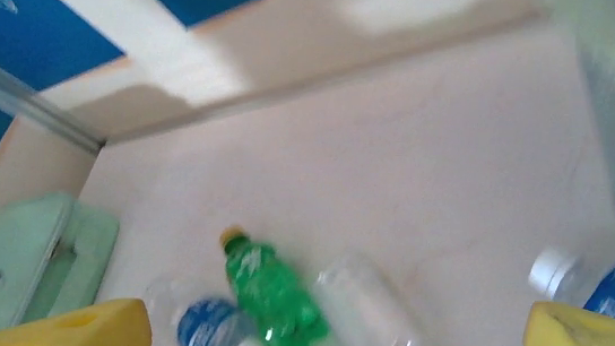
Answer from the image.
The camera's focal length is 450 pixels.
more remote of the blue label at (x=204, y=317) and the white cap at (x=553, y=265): blue label
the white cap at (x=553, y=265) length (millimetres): 32
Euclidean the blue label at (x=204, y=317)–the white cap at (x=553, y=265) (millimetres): 300
